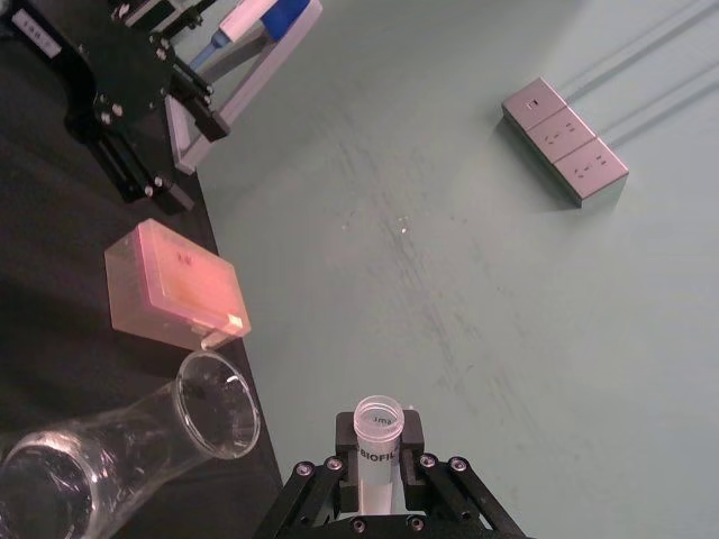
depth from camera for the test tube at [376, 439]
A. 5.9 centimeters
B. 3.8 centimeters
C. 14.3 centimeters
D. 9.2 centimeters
C. 14.3 centimeters
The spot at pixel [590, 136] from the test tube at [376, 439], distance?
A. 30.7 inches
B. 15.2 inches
A. 30.7 inches
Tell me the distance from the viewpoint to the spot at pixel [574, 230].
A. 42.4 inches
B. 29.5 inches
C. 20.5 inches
B. 29.5 inches
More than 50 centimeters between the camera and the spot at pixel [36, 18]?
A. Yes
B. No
B. No
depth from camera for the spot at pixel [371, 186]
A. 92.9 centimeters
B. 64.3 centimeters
A. 92.9 centimeters
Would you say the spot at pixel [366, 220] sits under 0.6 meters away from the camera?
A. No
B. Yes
A. No
